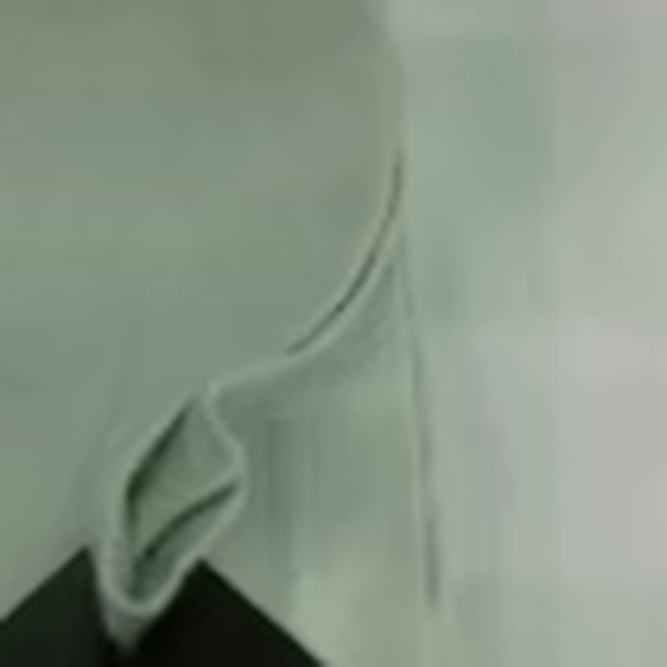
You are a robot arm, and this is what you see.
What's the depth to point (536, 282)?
around 0.210 meters
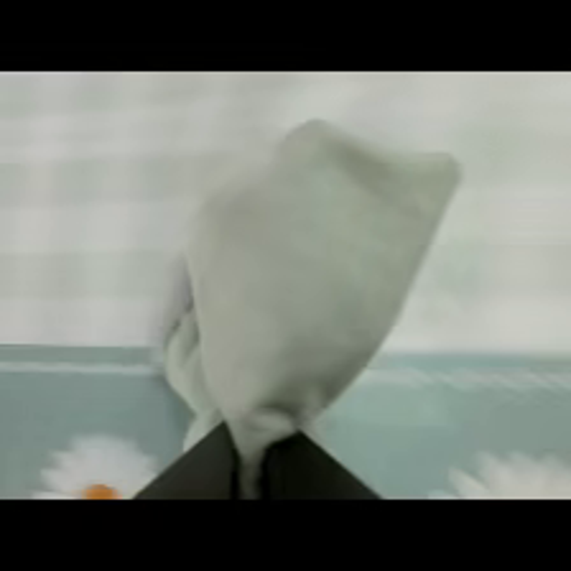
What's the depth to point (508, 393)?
around 0.384 meters
